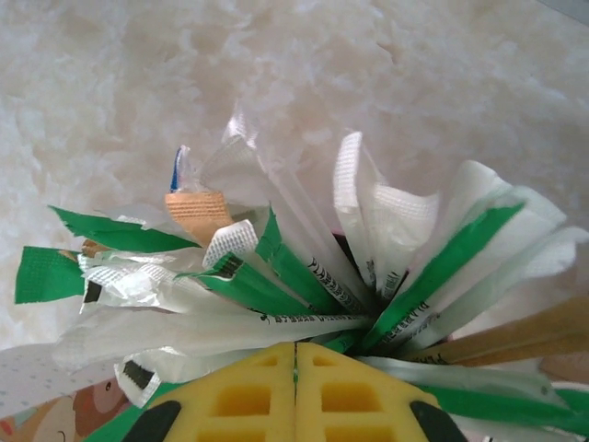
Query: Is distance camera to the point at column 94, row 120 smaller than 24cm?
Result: nope
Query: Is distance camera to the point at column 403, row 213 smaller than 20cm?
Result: yep
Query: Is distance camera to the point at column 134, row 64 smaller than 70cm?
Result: yep
